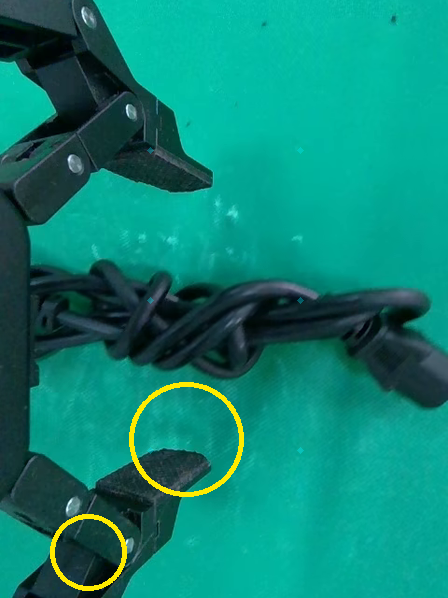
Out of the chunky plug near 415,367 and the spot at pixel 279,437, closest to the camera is the chunky plug near 415,367.
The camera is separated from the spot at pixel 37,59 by 97 mm.
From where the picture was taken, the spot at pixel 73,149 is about 85 mm away.
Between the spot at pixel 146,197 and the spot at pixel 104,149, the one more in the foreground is the spot at pixel 104,149.
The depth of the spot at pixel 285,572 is 174 mm.
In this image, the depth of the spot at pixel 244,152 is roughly 179 mm.
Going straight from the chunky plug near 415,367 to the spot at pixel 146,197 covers 133 mm.
